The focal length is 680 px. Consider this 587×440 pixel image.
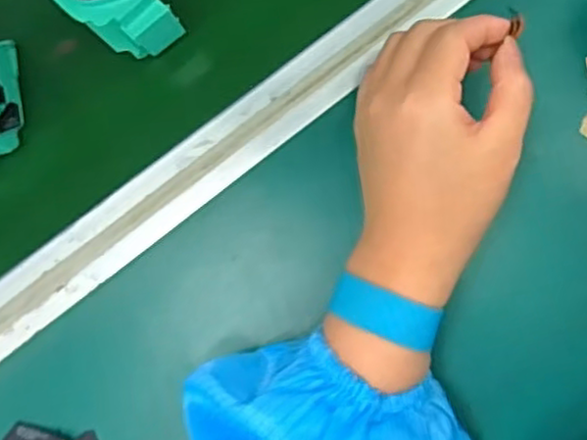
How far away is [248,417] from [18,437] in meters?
0.150

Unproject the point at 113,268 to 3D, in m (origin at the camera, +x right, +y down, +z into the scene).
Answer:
(-0.097, 0.024, 0.399)

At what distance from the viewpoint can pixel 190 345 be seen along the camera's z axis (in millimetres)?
398

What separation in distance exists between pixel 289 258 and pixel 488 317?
0.119m

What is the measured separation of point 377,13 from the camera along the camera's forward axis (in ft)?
1.275

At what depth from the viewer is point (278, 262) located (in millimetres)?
394

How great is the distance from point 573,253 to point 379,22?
0.178 m

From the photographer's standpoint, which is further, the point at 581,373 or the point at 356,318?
the point at 581,373

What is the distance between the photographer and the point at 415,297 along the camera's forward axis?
31.7 centimetres

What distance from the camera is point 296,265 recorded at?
393 mm

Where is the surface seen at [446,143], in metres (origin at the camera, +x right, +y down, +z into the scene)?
(0.069, -0.034, 0.297)

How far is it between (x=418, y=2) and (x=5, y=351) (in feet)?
0.991

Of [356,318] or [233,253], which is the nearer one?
[356,318]

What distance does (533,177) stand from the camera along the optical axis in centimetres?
39.4

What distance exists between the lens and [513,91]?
0.311 metres

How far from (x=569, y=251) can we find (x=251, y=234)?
0.609 ft

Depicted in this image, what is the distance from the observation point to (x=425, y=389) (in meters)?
0.334

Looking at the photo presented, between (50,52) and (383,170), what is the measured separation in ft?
0.730

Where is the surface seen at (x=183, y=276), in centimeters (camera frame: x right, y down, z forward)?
(-5.9, 2.9, 39.9)

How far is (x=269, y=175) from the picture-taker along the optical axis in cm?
39.4
